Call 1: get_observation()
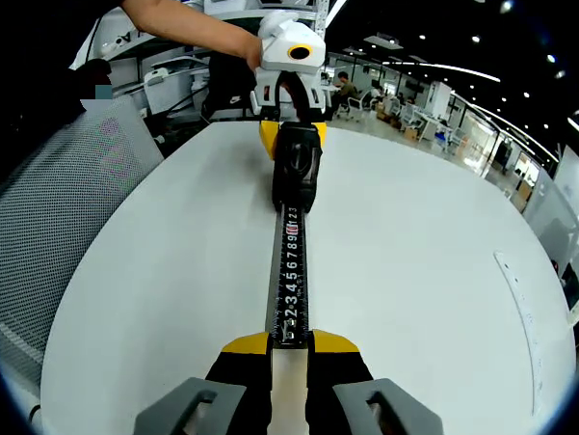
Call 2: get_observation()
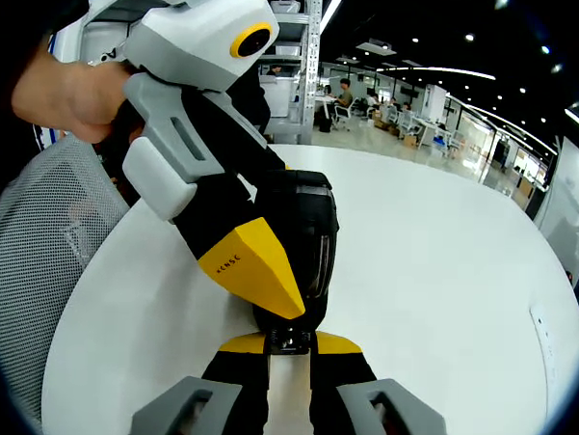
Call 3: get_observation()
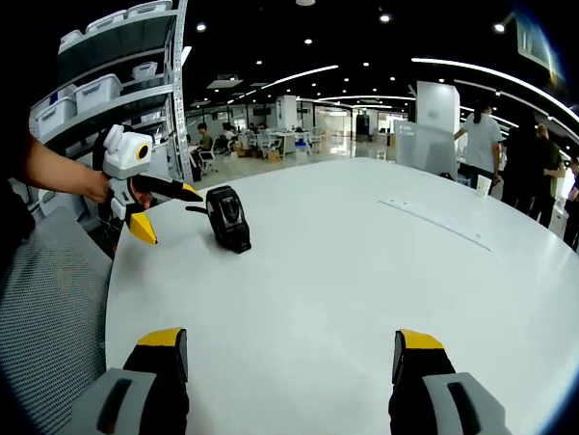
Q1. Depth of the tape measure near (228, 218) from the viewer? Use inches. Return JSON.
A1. {"value_in": 11.3}

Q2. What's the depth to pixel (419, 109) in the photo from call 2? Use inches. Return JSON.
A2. {"value_in": 169.4}

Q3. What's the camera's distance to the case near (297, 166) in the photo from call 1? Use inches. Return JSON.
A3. {"value_in": 7.5}

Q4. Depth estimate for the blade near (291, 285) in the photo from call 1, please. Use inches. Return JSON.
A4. {"value_in": 5.4}

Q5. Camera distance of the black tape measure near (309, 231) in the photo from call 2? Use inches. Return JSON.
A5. {"value_in": 3.4}

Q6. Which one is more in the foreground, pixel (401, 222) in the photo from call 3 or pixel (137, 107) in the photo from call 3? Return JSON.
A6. {"value": "pixel (401, 222) in the photo from call 3"}

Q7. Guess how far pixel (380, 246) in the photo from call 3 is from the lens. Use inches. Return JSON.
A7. {"value_in": 11.2}

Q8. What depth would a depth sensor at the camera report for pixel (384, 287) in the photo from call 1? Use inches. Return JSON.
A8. {"value_in": 6.1}

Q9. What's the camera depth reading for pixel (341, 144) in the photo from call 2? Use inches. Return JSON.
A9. {"value_in": 121.4}

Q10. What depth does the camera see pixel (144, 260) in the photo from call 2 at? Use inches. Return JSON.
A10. {"value_in": 6.5}

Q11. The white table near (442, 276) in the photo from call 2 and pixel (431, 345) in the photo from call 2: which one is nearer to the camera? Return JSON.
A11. {"value": "pixel (431, 345) in the photo from call 2"}

